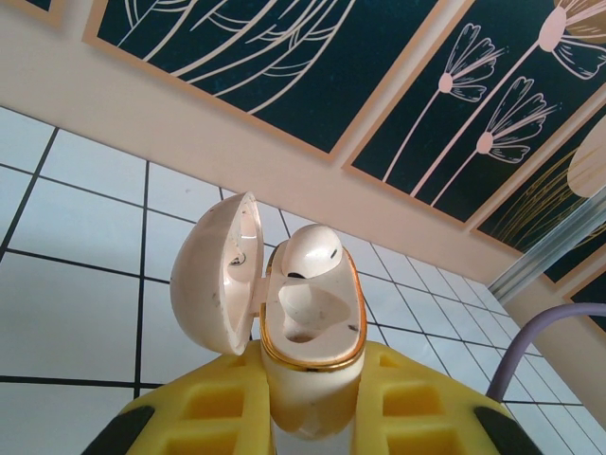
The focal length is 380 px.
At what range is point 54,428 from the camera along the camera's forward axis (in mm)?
209

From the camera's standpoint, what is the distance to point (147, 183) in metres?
0.433

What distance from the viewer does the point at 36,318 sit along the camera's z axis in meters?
0.248

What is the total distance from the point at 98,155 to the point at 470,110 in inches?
20.06

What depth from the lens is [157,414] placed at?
0.198 ft

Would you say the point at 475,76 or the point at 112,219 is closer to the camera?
the point at 112,219

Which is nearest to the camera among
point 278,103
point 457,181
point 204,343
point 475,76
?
point 204,343

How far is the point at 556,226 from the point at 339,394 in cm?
94.1

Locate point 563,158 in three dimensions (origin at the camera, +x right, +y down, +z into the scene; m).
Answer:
(0.486, -0.131, 0.686)

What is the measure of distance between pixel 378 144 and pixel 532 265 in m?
0.564

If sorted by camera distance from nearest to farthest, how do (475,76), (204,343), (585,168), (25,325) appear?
1. (204,343)
2. (25,325)
3. (475,76)
4. (585,168)

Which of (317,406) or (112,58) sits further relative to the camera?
(112,58)

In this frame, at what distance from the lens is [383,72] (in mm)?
481

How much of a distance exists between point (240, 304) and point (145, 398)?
25 millimetres

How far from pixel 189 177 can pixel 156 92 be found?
0.115 metres

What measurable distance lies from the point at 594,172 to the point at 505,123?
0.302m

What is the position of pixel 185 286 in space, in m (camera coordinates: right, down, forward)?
(-0.021, 0.010, 0.069)

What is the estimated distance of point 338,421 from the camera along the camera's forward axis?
7.6 centimetres

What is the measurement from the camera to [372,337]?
45.8 cm

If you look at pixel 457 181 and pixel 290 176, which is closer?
pixel 290 176

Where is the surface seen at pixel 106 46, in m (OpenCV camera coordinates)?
(-0.200, -0.188, 0.381)

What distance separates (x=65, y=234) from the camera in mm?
313

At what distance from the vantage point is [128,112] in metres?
0.427
